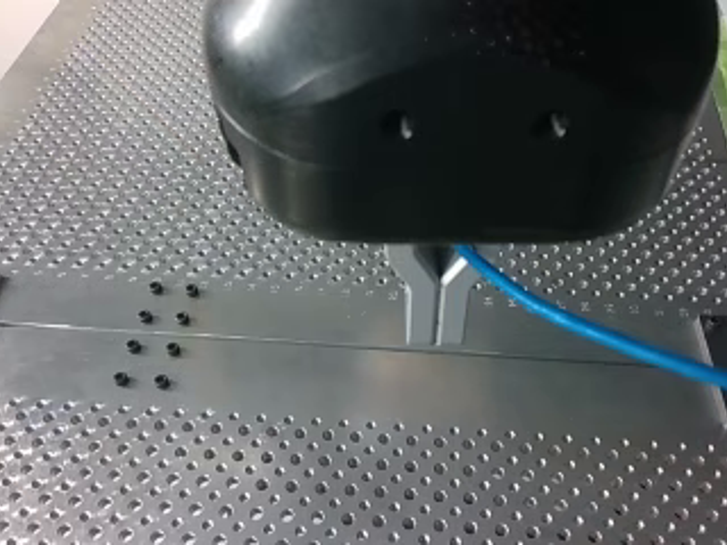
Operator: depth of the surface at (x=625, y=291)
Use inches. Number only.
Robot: 22.8
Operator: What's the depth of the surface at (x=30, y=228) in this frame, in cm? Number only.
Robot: 63.0
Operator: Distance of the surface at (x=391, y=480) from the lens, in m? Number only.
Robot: 0.468
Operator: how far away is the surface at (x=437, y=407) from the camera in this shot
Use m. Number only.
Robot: 0.503
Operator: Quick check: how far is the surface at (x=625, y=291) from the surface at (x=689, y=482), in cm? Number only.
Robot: 17.2
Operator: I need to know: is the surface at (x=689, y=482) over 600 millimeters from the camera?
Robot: no
